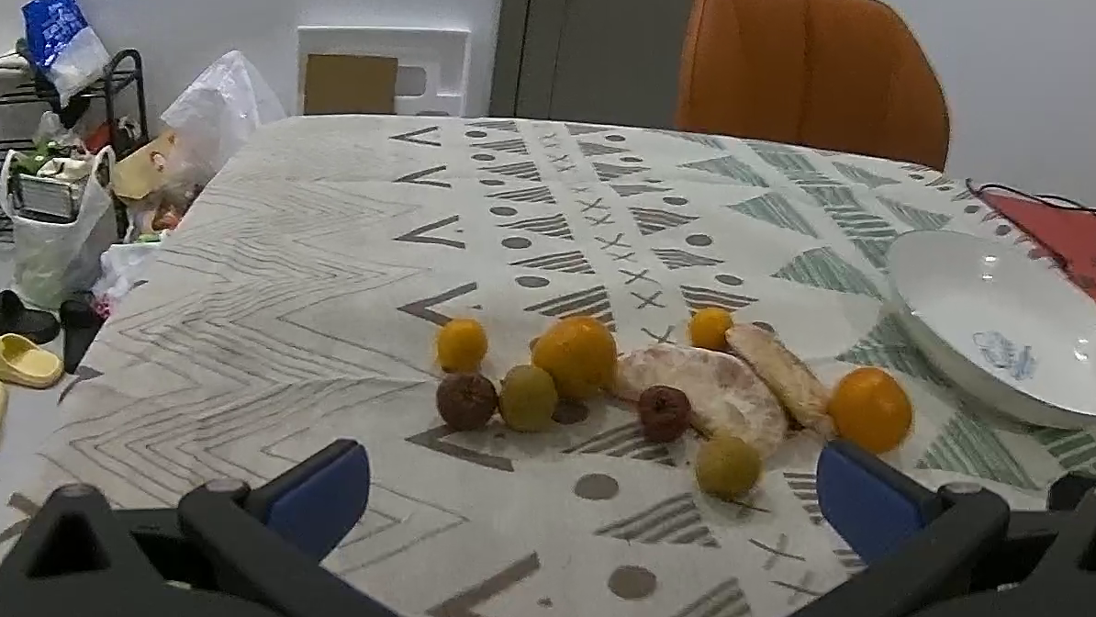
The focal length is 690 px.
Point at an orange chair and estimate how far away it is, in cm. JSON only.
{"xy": [811, 75], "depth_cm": 92.3}
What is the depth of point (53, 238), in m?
1.209
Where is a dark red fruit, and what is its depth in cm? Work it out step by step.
Position in the image: (665, 412)
Edges: (658, 385), (672, 442)
Apparent size = sqrt((672 - 658)^2 + (442 - 385)^2) = 59 px
Actual size ≈ 2.6 cm
Depth = focal length * actual size / apparent size = 690 * 2.6 / 59 = 30.4 cm
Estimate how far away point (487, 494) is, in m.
0.254
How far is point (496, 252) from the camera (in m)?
0.399
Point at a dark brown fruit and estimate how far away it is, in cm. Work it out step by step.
Position in the image: (467, 401)
Edges: (436, 403), (498, 403)
Apparent size = 498 - 436 = 62 px
Actual size ≈ 2.6 cm
Depth = focal length * actual size / apparent size = 690 * 2.6 / 62 = 28.9 cm
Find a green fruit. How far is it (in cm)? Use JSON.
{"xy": [529, 397], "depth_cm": 28.3}
